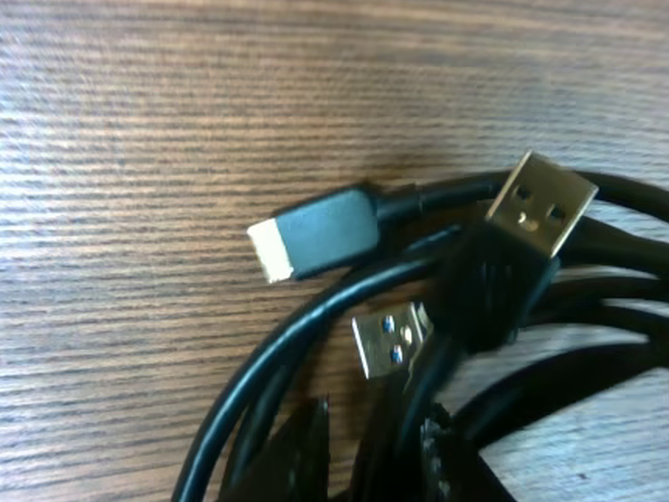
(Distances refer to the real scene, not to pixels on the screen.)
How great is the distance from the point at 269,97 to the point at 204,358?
5.6 cm

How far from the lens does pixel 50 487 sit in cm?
10.7

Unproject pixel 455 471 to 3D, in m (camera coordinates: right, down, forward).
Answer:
(0.016, 0.029, 0.066)

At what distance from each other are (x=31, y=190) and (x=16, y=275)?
0.016 metres

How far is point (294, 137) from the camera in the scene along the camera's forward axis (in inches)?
4.14

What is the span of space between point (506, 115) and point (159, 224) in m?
0.080

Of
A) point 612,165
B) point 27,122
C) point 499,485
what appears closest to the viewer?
point 499,485

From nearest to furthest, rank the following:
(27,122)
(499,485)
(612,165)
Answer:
(499,485), (27,122), (612,165)

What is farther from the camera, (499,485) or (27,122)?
(27,122)

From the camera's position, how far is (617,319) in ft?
0.334

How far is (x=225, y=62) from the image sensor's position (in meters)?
0.100

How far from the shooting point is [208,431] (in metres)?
0.101

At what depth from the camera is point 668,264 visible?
8.1cm

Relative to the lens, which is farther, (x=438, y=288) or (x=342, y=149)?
(x=342, y=149)

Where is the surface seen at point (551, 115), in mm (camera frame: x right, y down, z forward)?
(52, -32, 116)

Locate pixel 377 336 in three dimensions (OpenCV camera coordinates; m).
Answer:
(0.009, 0.017, 0.101)

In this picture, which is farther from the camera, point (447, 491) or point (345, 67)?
point (345, 67)

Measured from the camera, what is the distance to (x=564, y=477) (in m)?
0.135

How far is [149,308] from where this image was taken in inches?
4.12

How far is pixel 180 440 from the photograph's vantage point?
0.111 m

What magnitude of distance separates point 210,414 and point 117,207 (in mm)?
44

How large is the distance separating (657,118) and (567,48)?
0.033 m

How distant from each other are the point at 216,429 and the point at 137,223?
0.142 feet
